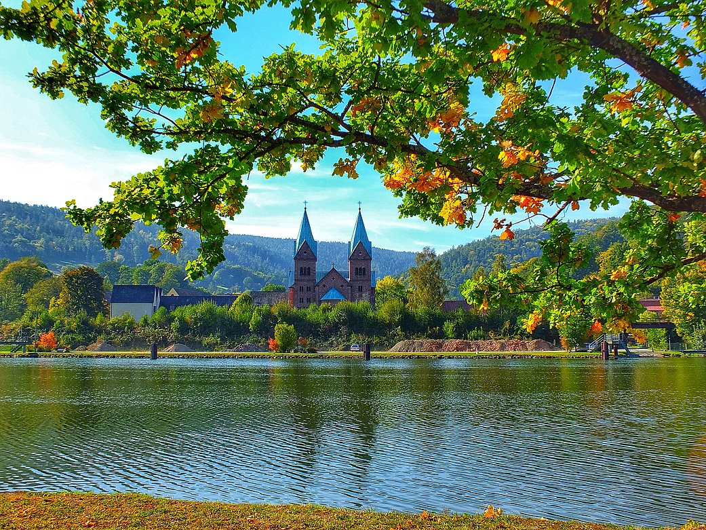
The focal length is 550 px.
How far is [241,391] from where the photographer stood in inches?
1123

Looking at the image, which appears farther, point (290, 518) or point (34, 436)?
point (34, 436)

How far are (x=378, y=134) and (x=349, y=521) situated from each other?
5.37m

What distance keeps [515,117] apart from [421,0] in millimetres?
2149

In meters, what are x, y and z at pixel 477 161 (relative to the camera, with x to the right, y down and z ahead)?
(1.24, -1.03, 5.47)

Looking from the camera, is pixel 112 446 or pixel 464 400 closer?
pixel 112 446

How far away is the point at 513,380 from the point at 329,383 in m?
11.5

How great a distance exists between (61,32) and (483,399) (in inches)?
901

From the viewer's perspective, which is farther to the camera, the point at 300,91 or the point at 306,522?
the point at 306,522

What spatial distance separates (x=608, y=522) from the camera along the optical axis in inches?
353

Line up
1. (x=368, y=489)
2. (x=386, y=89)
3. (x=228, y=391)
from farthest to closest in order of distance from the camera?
(x=228, y=391) > (x=368, y=489) > (x=386, y=89)

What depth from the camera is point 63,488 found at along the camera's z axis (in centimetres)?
1078

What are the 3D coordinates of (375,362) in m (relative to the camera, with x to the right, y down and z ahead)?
(2.41, 10.43, 59.34)

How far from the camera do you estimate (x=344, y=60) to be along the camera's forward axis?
5832 mm

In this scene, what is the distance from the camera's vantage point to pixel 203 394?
89.5 ft

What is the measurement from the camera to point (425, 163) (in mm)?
5664

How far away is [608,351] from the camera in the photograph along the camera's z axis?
65625mm

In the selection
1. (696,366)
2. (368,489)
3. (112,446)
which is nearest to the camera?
(368,489)

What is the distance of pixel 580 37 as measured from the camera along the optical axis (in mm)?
4695

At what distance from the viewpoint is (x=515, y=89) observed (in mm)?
6305

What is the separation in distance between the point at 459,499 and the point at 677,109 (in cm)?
735

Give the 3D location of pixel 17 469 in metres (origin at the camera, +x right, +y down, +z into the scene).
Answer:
(-7.54, 4.59, 12.39)

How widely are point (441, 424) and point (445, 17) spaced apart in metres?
15.6
